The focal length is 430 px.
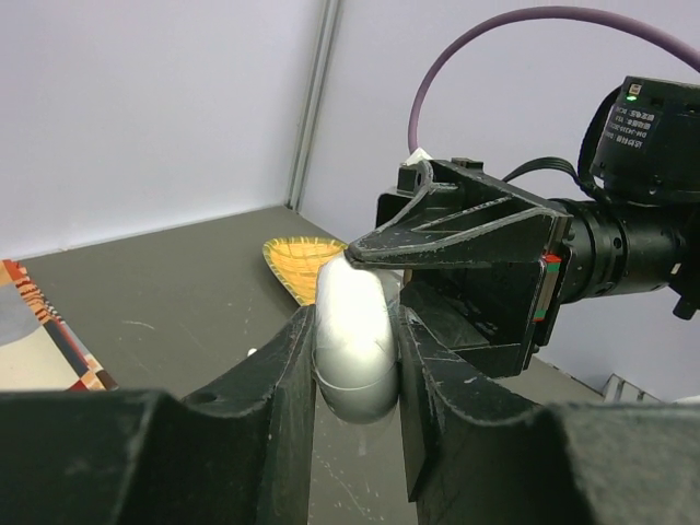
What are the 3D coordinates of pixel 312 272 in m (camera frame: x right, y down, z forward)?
(-0.074, 0.017, 0.726)

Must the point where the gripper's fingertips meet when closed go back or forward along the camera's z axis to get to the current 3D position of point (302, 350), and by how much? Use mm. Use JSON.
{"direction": "back", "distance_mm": 45}

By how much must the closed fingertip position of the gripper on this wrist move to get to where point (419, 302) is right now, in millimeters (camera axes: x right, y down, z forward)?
(30, 0, 57)

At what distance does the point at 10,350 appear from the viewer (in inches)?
17.44

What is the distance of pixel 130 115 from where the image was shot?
0.635 metres

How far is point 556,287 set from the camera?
7.33 inches

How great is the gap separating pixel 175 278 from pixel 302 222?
33.2 centimetres

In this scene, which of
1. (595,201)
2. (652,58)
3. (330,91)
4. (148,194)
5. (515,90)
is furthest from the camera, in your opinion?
(330,91)

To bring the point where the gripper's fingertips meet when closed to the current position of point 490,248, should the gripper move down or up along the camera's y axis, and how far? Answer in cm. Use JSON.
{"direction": "up", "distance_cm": 2.5}

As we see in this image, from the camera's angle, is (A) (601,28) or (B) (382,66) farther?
(B) (382,66)

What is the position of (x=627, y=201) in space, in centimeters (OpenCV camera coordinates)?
(14.7, -3.3, 22.9)

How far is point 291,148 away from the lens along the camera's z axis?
36.77 inches

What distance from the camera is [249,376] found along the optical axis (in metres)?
0.087

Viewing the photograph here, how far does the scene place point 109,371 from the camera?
1.500ft

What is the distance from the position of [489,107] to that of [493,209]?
1.949 ft

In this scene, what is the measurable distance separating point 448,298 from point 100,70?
0.603m

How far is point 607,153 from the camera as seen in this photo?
0.223m

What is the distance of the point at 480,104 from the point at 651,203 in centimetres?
54.4

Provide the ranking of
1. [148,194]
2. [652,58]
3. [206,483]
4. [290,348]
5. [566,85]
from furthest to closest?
[148,194], [566,85], [652,58], [290,348], [206,483]

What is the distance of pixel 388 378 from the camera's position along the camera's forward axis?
11.9 cm

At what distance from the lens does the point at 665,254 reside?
0.229 m

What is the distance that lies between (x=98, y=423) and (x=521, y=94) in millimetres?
747

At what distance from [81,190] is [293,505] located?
69.3cm

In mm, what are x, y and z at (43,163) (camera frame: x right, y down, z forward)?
(-423, -135, 572)

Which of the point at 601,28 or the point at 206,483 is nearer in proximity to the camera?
the point at 206,483

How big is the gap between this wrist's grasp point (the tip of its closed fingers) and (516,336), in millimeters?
82

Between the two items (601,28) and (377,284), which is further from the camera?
(601,28)
